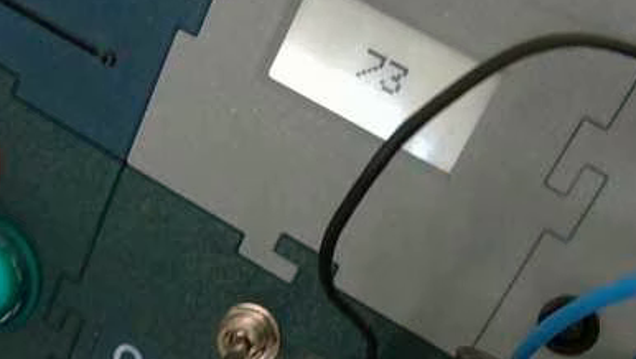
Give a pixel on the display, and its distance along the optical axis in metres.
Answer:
[384, 74], 0.163 metres

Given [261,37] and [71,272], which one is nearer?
[261,37]

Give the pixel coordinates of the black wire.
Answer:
[373,168]

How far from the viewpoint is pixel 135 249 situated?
0.19 m

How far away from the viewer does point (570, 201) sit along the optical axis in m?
0.15

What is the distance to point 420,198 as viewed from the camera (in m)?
0.16

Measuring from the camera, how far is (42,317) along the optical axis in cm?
20.0

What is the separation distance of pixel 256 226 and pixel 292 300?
0.068 ft

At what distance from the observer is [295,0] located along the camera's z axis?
0.17m

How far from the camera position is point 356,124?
0.545 ft

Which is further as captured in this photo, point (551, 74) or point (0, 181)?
point (0, 181)

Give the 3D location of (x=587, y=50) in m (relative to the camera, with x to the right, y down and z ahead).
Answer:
(0.057, -0.027, 0.148)

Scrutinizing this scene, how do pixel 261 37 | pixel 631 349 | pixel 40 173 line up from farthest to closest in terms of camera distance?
pixel 40 173, pixel 261 37, pixel 631 349

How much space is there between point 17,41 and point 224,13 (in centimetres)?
6.0

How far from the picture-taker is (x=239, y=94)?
17.4 centimetres

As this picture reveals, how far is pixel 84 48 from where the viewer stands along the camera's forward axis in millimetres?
185

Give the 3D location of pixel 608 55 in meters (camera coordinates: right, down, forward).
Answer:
(0.061, -0.026, 0.147)

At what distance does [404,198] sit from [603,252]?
46 mm
